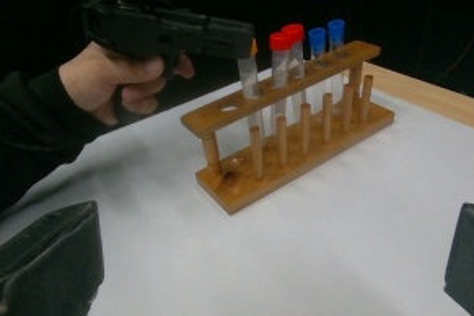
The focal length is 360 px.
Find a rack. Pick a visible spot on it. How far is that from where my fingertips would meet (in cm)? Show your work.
Where the fingertips would meet: pixel (265, 215), depth ≈ 11.2 cm
Rack: pixel (238, 176), depth ≈ 36.8 cm
Forward = object depth - fingertip depth = 36.8 - 11.2 = 25.6 cm
Right of the fingertips ≈ -0.7 cm
Down from the fingertips ≈ -2.5 cm
Total distance = sqrt(forward^2 + right^2 + down^2) = sqrt(25.6^2 + (-0.7)^2 + (-2.5)^2) = 25.7 cm
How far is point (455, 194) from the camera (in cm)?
33.0
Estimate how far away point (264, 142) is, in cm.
40.7
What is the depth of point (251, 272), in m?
0.29
